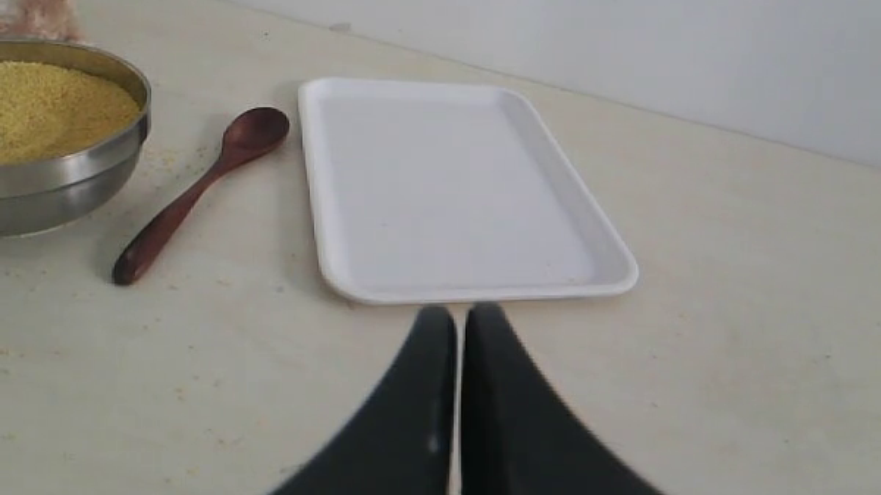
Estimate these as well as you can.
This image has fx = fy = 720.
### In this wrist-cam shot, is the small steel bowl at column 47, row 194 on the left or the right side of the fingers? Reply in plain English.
Left, I think.

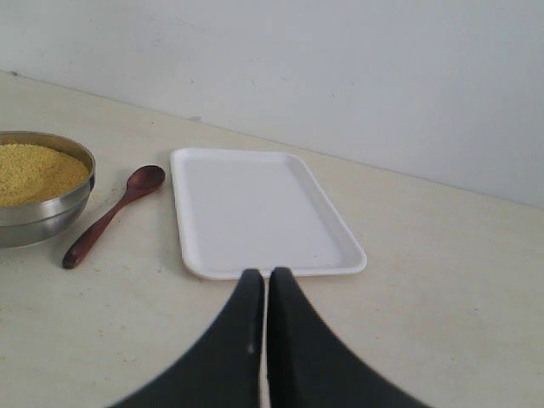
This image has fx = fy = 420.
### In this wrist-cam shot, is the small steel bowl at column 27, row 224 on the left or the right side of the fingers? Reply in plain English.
Left, I think.

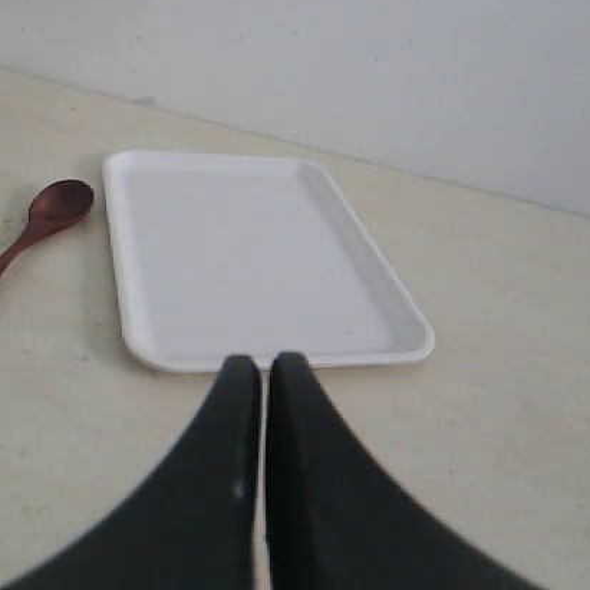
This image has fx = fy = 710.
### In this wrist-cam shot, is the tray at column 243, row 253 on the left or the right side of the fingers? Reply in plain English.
Left, I think.

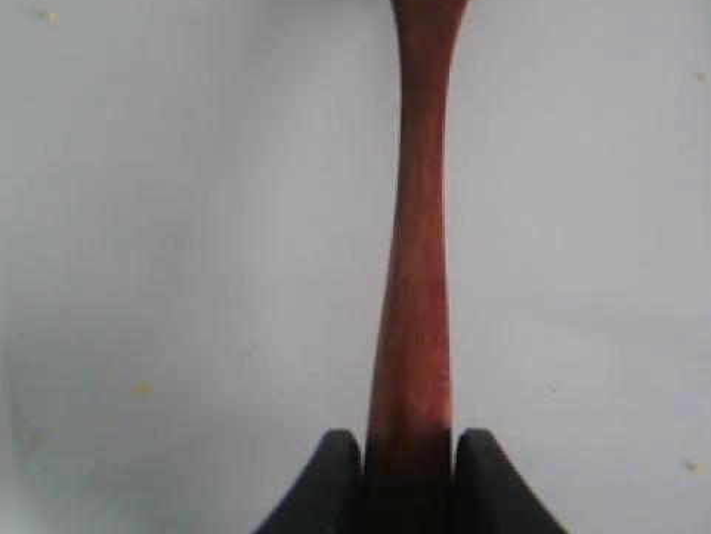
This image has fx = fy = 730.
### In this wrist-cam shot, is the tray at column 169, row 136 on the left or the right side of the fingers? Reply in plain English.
Left, I think.

